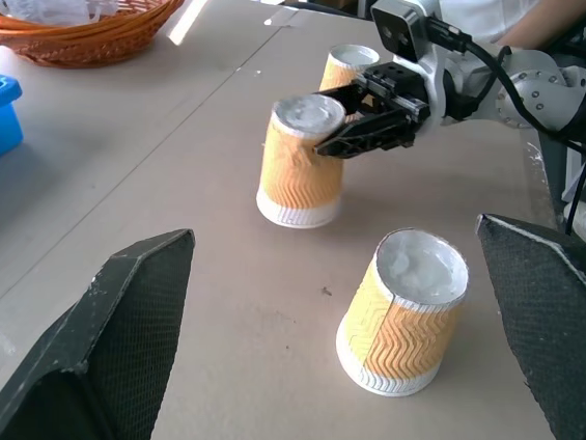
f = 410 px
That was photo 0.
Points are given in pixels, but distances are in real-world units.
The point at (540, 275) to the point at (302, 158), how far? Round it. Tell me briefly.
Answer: Just about 9 inches.
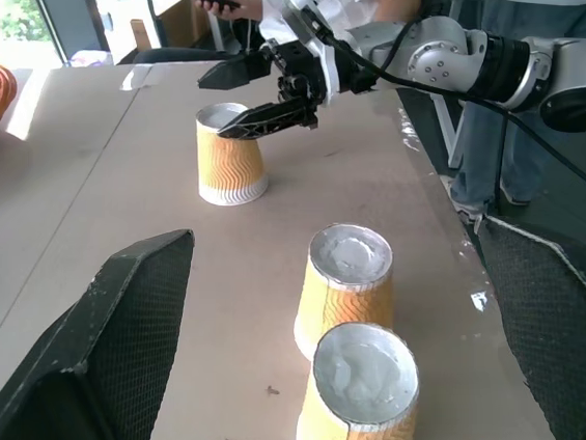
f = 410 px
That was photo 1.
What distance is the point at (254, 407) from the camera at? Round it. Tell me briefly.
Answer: The camera is 10 inches from the point at (254, 407).
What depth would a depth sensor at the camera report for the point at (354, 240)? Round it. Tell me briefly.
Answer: Its depth is about 10 inches.
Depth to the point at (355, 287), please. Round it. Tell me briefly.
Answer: 9 inches from the camera.
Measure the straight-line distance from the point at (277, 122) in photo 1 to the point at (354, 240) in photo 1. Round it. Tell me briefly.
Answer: My estimate is 6 inches.
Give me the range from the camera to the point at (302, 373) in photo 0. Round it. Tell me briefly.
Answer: 10 inches from the camera.
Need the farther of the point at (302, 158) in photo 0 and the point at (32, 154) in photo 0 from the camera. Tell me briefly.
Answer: It would be the point at (32, 154) in photo 0.
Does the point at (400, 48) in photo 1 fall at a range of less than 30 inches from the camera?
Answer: Yes
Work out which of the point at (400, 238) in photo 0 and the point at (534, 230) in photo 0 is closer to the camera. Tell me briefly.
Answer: Should be the point at (534, 230) in photo 0.
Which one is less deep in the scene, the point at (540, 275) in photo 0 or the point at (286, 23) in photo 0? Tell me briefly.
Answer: The nearer one is the point at (540, 275) in photo 0.
